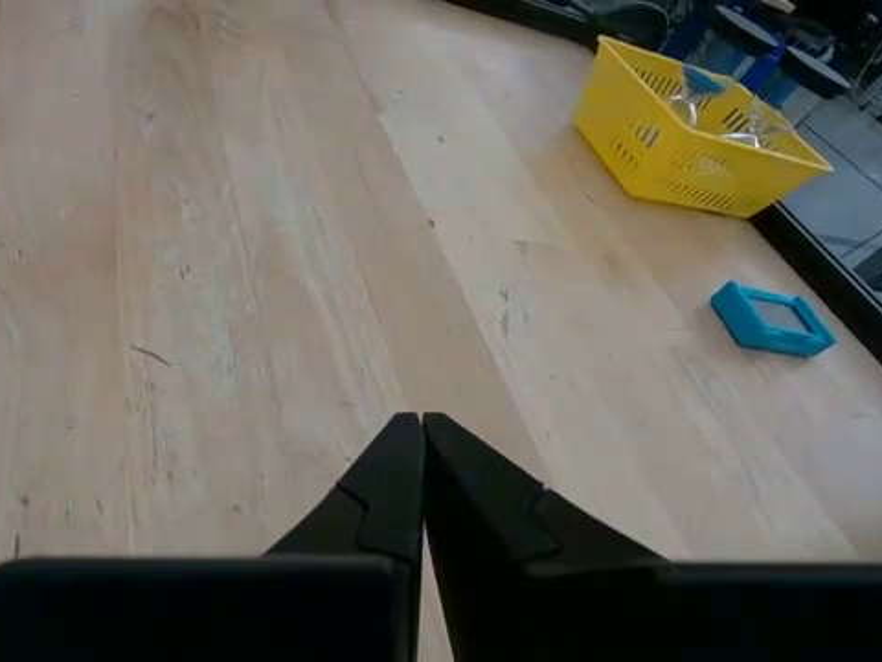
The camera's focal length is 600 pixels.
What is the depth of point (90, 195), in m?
0.22
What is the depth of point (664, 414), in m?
0.26
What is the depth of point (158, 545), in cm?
15.1
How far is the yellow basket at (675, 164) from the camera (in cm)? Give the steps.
True size ~ 15.8 cm
Edge pixels: (582, 104), (807, 179)
Apparent size = sqrt((807 - 582)**2 + (179 - 104)**2) = 237 px
Distance = focal length * true size / apparent size = 600 * 15.8 / 237 = 40.0 cm
